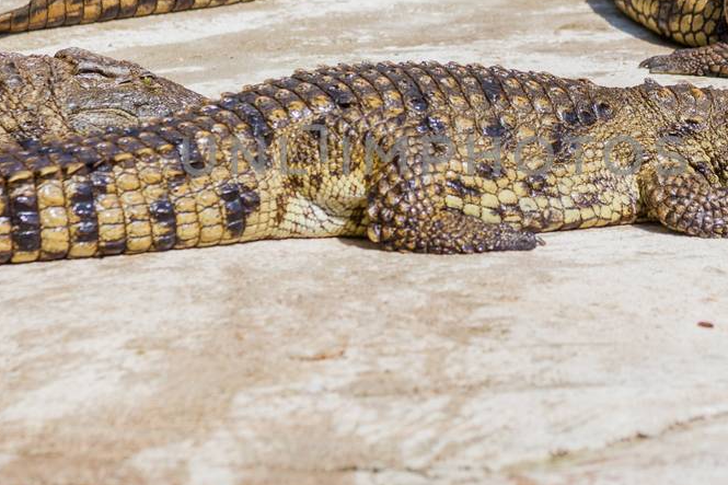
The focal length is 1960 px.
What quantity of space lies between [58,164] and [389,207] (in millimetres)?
880

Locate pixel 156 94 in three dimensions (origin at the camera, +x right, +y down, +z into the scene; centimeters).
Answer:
(-62, -44, 587)

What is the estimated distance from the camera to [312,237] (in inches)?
210

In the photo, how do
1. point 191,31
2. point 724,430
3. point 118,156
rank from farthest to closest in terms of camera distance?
point 191,31 > point 118,156 > point 724,430

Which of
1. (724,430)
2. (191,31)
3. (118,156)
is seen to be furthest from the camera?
(191,31)

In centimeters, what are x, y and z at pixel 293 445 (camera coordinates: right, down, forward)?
(-15, 42, 415)

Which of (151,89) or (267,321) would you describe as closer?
(267,321)

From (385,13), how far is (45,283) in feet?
8.98

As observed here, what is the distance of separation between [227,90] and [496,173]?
130 cm

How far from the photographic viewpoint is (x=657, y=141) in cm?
550

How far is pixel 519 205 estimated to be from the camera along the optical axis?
538 centimetres

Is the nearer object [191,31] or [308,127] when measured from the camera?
[308,127]

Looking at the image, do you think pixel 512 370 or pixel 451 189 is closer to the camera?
pixel 512 370

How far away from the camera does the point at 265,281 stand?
16.2 feet

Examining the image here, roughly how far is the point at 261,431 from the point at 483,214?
1361mm

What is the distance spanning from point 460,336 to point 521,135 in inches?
39.9

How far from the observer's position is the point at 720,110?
18.5 ft

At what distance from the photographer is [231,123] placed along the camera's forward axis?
5.24 m

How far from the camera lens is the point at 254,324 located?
4658mm

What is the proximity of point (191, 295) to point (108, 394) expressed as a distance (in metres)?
0.55

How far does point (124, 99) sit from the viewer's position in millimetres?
5858

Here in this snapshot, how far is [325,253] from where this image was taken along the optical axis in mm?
5201

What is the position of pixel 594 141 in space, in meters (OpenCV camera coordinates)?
(0.65, -0.28, 5.47)
